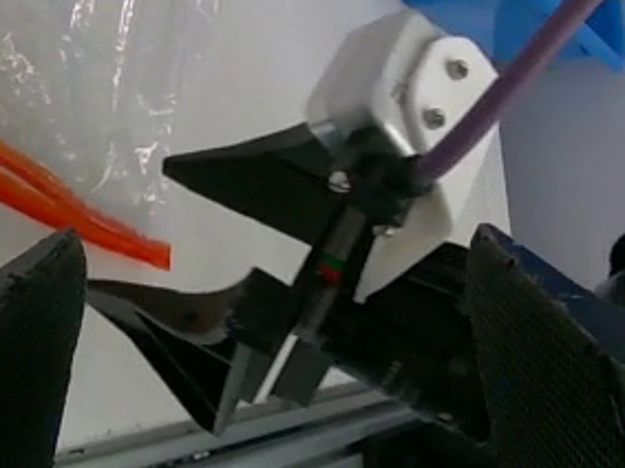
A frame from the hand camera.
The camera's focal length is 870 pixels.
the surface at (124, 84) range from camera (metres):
0.427
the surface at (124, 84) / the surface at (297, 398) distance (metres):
0.198
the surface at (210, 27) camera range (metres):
0.492
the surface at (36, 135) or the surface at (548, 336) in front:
surface at (548, 336)
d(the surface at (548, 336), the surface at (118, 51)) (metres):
0.357
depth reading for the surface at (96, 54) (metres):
0.412
